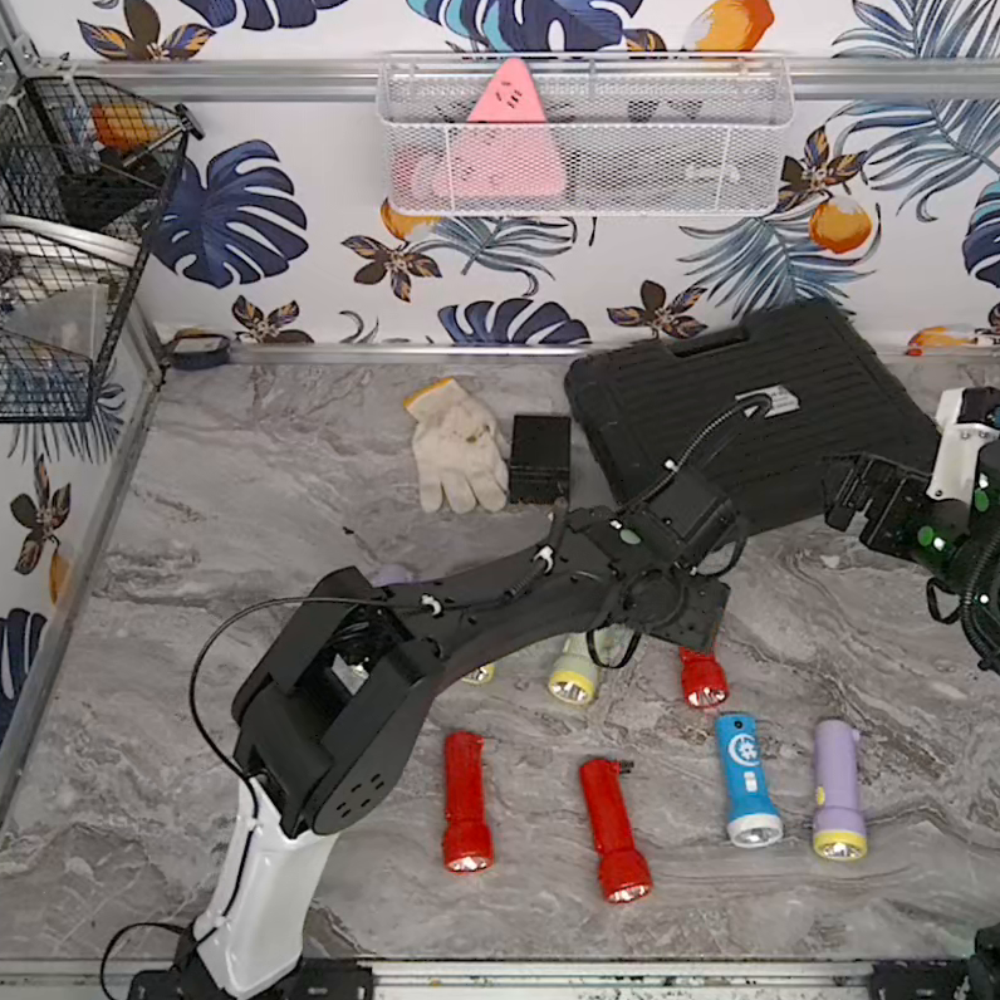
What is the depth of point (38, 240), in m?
0.80
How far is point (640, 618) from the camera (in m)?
0.71
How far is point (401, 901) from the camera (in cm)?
82.4
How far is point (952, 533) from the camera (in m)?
0.68
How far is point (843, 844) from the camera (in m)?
0.83
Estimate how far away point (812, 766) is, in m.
0.89
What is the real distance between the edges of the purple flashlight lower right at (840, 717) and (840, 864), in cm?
13.0
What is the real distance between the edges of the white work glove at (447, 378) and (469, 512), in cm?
19.6
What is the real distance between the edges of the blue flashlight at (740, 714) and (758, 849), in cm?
11.9
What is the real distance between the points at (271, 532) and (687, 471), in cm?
54.5
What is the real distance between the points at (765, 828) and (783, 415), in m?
0.46
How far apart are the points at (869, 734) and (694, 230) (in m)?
0.61
